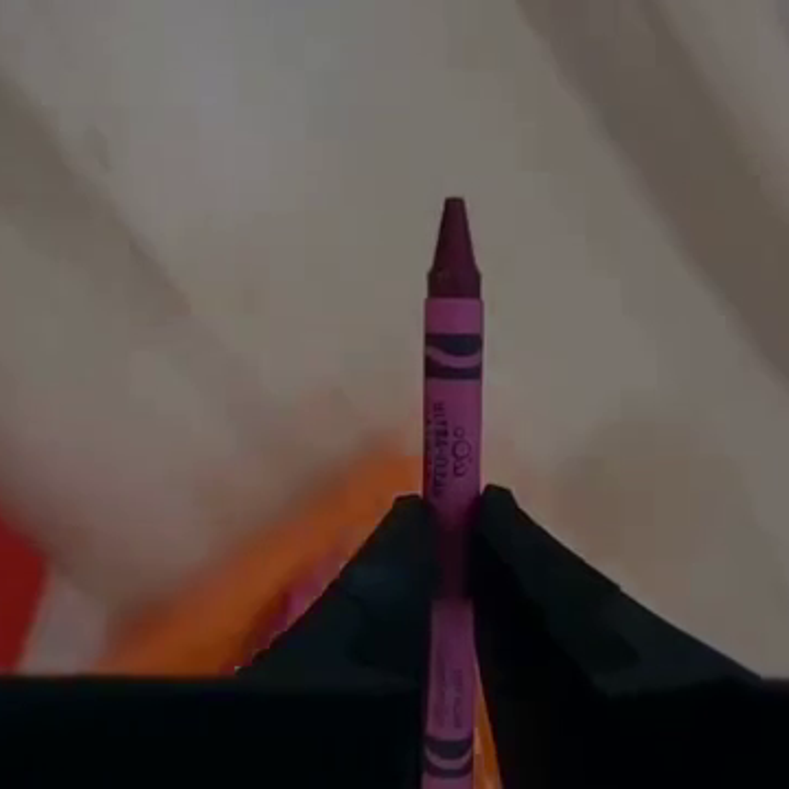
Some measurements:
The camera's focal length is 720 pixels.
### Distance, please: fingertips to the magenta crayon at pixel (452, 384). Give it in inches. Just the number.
1.0

